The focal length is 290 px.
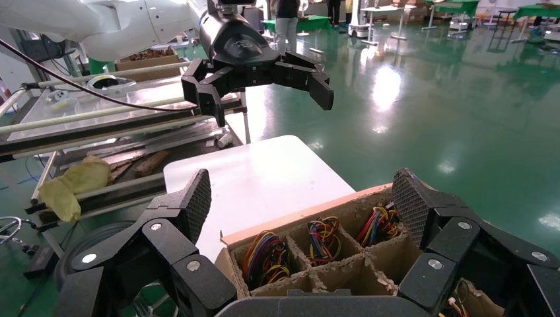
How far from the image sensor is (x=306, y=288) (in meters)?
0.414

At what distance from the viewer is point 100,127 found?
41.93 inches

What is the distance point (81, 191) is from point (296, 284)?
1215mm

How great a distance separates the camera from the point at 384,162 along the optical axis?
85.51 inches

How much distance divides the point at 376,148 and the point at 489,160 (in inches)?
31.89

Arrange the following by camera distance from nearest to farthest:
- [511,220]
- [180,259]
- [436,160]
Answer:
[180,259] < [511,220] < [436,160]

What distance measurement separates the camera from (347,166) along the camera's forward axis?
7.095ft

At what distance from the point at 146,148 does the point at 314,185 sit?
3.454 ft

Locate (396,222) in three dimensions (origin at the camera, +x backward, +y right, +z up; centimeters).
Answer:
(-49.4, 19.6, -10.5)

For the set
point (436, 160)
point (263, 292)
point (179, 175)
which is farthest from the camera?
point (436, 160)

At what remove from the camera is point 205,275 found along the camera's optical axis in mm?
79

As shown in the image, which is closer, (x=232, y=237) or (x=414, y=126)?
(x=232, y=237)

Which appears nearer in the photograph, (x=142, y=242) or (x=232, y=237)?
(x=142, y=242)

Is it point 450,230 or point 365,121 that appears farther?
point 365,121

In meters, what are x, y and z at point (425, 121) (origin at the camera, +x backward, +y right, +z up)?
(-2.673, 1.335, 0.369)

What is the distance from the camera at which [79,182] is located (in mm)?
1255

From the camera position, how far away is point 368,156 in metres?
2.259

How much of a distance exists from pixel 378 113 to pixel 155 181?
2259mm

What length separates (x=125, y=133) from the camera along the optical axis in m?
1.100

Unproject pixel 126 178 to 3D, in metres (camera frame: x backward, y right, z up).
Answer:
(-1.367, -0.743, -0.082)

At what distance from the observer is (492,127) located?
2.535 m

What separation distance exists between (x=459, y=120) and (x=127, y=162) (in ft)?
9.010

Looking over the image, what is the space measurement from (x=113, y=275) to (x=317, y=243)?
38.5cm
